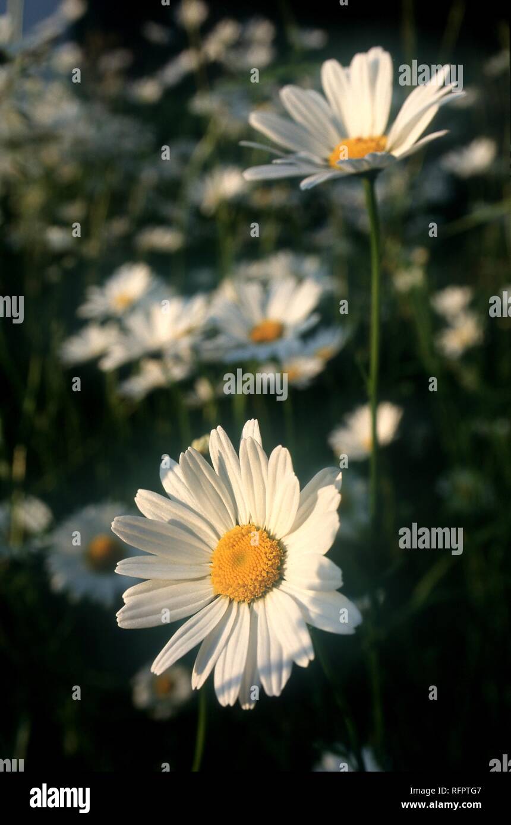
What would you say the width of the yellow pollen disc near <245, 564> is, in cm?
Approx. 1.5 cm.

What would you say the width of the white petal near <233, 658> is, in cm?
Approx. 0.5 cm.

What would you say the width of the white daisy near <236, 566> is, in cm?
Approx. 5.5 cm.

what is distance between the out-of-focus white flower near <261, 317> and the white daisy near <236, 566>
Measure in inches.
Approx. 7.6 in.

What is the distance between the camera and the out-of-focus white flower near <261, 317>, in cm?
Approx. 38.9 cm.

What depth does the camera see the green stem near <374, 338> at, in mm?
Approx. 222 mm.

